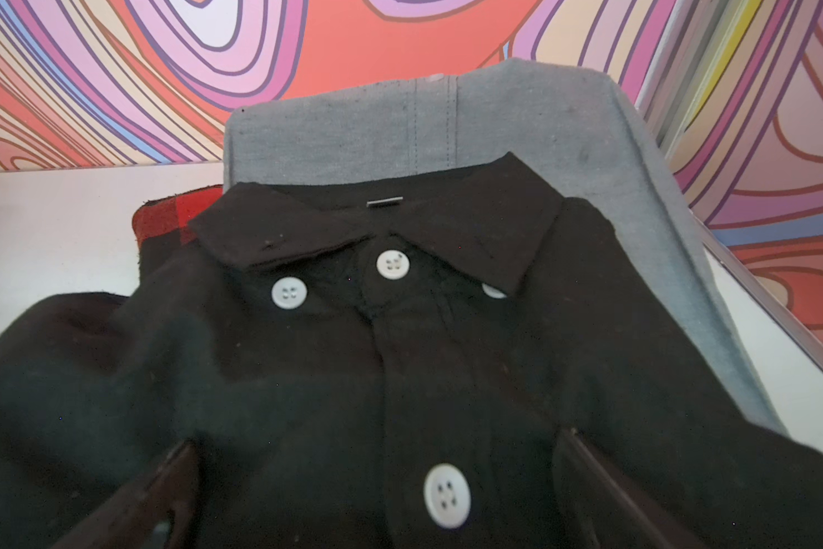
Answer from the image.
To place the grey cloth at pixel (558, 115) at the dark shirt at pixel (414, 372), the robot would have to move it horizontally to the left in the image.
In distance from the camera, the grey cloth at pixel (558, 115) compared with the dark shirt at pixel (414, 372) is farther.
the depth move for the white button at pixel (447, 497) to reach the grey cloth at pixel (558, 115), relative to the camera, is farther
